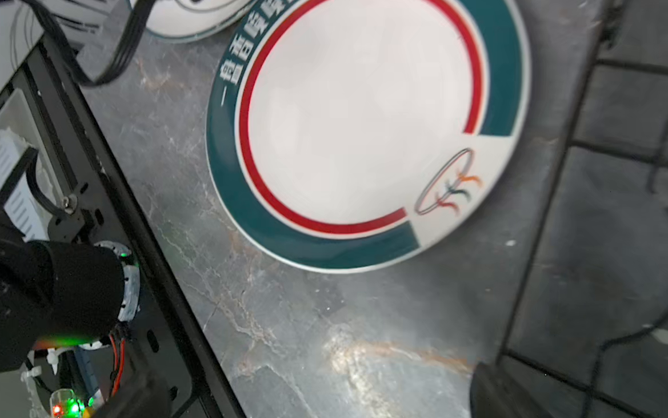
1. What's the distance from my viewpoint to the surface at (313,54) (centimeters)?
I'd say 25.7 centimetres.
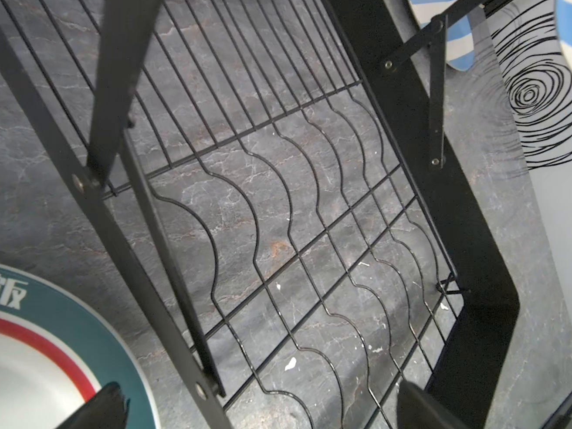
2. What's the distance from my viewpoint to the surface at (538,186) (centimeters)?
I'd say 66.3 centimetres.
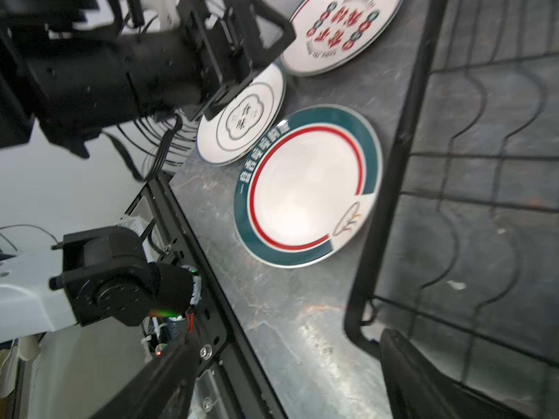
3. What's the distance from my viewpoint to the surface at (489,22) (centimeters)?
I'd say 23.8 centimetres.
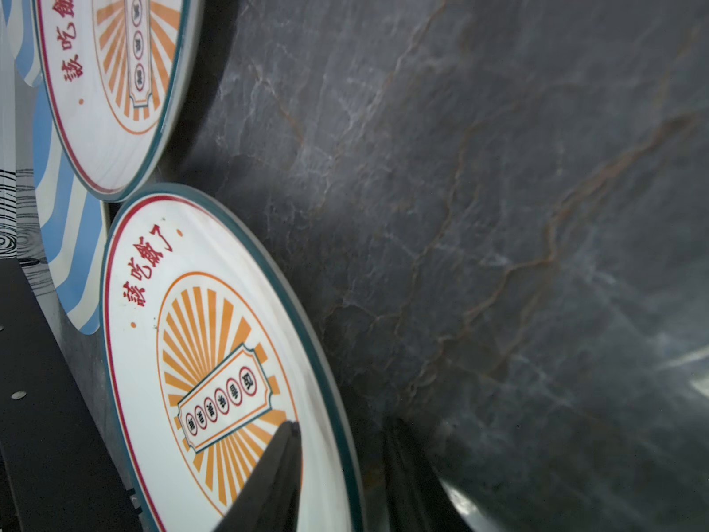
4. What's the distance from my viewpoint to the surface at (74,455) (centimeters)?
I'd say 21.4 centimetres.
